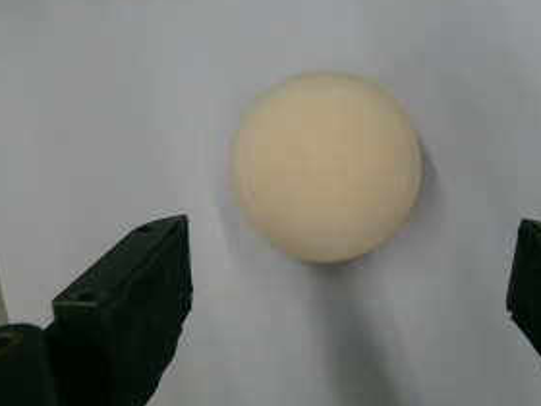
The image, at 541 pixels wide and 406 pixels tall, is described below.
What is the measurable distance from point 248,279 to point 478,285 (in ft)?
0.295

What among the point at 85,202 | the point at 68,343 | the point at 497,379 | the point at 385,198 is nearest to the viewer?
the point at 68,343

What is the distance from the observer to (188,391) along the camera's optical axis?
165mm

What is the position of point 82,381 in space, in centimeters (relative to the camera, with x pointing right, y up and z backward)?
(-2.8, -2.7, -6.5)

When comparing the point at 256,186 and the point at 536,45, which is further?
the point at 536,45

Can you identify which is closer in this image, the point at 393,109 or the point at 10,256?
the point at 393,109

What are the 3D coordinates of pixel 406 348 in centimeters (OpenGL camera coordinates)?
(5.2, -5.6, -15.6)

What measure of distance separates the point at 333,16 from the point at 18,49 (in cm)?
14.1

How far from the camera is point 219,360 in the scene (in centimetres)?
16.5

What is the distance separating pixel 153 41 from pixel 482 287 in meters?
0.172

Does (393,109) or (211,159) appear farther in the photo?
(211,159)

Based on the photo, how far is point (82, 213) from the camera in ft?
0.598

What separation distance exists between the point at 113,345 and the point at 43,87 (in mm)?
166

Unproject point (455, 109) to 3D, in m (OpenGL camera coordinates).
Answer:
(0.076, 0.039, -0.167)

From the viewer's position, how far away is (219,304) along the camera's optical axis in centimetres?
16.9

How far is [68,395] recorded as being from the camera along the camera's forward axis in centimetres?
6.5

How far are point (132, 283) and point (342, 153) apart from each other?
8.3cm

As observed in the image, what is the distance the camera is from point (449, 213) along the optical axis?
16.1cm

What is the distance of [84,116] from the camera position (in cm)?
18.8

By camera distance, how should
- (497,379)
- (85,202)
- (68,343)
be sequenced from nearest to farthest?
(68,343), (497,379), (85,202)

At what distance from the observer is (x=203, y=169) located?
0.583 ft

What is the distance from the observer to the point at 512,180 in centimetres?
15.9

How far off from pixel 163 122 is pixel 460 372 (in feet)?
0.511
